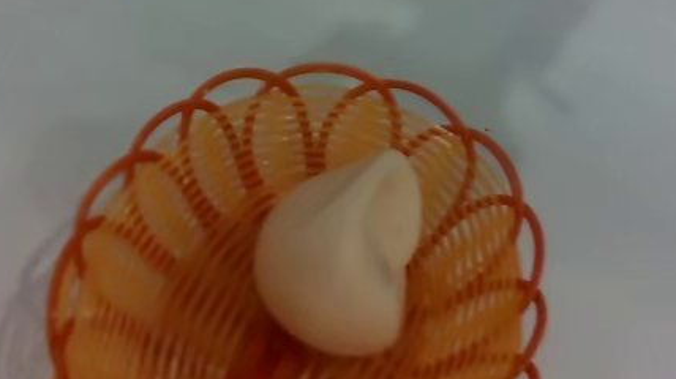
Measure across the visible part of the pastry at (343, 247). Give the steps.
Actual span: about 4.7 cm
Opposite edges: (260, 230), (409, 262)
Span in pixels = sqrt((409 - 260)^2 + (262 - 230)^2) = 152 px
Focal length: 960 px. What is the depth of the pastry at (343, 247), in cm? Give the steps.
Depth = focal length * actual span / span in pixels = 960 * 4.7 / 152 = 29.7 cm
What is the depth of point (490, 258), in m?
0.320
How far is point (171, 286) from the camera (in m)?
0.300
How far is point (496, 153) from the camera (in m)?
0.346
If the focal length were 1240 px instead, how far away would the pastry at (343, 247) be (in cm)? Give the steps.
Depth = focal length * actual span / span in pixels = 1240 * 4.7 / 152 = 38.3 cm
